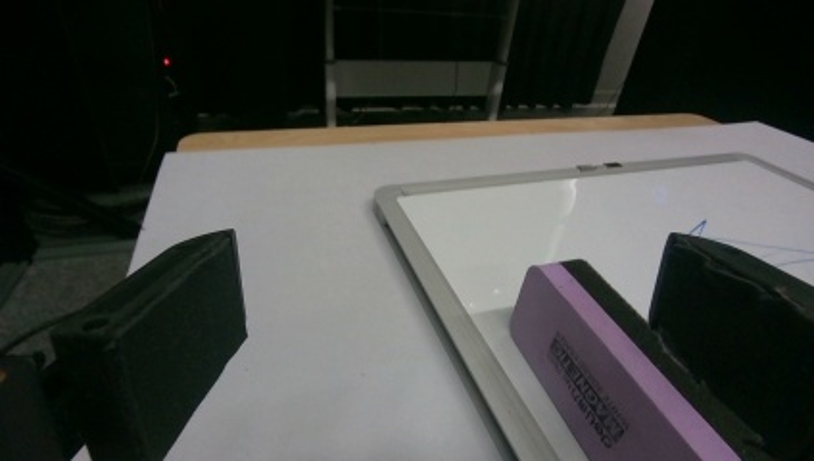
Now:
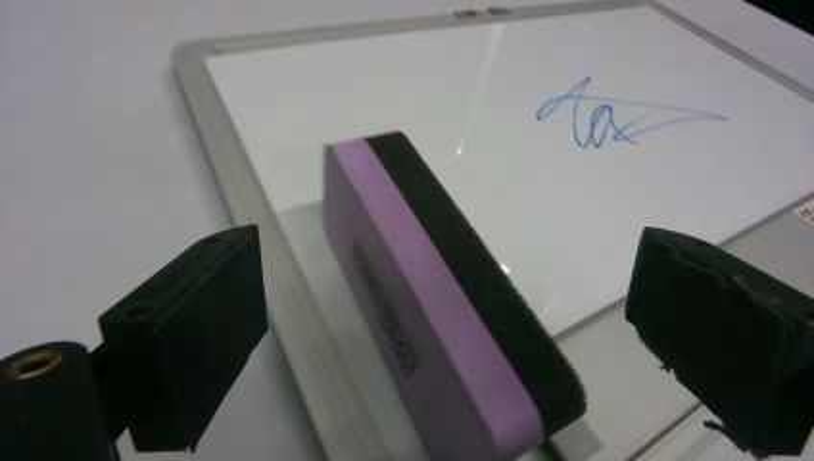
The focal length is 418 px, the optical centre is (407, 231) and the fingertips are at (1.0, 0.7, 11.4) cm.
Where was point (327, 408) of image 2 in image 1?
out of view
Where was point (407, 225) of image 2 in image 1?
[609, 325]
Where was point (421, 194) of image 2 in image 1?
[612, 304]
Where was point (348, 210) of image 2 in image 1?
[551, 313]
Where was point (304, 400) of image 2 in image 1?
out of view
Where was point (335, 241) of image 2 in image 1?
[521, 338]
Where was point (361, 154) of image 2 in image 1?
[561, 273]
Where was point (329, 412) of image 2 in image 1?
out of view
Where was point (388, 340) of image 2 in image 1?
[587, 416]
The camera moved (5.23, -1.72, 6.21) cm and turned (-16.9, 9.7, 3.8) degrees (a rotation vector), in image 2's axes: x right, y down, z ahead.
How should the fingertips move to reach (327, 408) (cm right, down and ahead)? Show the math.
In image 1: out of view, so can't triangulate
Estimated depth ≈ 13.4 cm
Right of the camera = (x - centre x) · depth / focal length = (327 - 407) · 13.4 / 418 = -2.6 cm
Down from the camera = (y - centre y) · depth / focal length = (408 - 231) · 13.4 / 418 = 5.7 cm
From the fingertips = (right, down, depth) - fingertips = (-2.6, 5.7, 13.4) - (1.0, 0.7, 11.4) = (-3.6, 5.0, 2.0) cm
Between the fingers? no
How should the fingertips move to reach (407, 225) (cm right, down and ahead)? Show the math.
In image 1: (609, 325)
Lens distortion: small
With the camera's turn undone = (609, 325) rotated by (16.9, -9.7, -3.8) degrees = (526, 188)
Disparity in x = 526 - 407 = 119 px
Pixels from centre = 526 - 407 = 119 px
Depth = (focal length · move right - pixels from centre · move ahead) / disparity = (418 · 5.23 - 119 · 6.21) / 119 = (2186.14 - 738.99) / 119 = 1447.15 / 119 = 12.2 cm
Right of the camera = (x - centre x) · depth / focal length = (407 - 407) · 12.2 / 418 = 0.0 cm
Down from the camera = (y - centre y) · depth / focal length = (225 - 231) · 12.2 / 418 = -0.2 cm
From the fingertips = (right, down, depth) - fingertips = (0.0, -0.2, 12.2) - (1.0, 0.7, 11.4) = (-1.0, -0.9, 0.8) cm
Between the fingers? maybe
